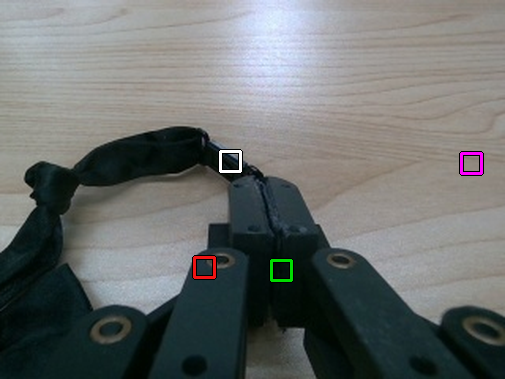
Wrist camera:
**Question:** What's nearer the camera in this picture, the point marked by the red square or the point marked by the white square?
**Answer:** point marked by the red square

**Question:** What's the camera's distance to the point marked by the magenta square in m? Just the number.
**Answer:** 0.133

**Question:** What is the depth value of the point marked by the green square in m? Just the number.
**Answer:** 0.077

